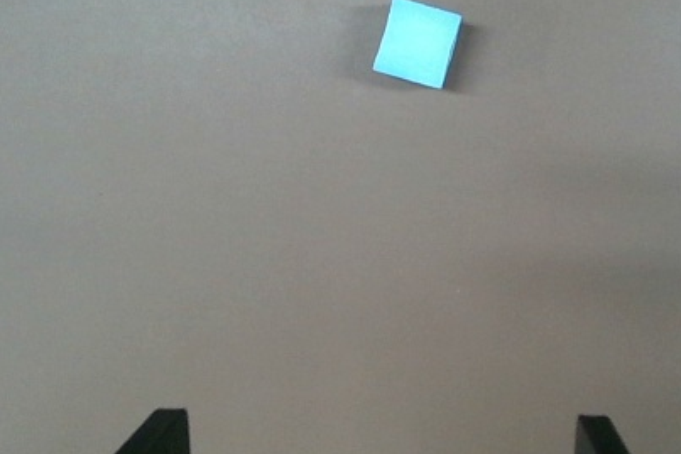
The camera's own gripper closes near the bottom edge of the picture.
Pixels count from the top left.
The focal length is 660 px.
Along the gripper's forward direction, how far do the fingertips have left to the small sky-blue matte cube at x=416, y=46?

about 37.7cm

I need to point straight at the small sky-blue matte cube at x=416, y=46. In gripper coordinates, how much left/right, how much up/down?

right by 0.3cm, then up by 15.7cm

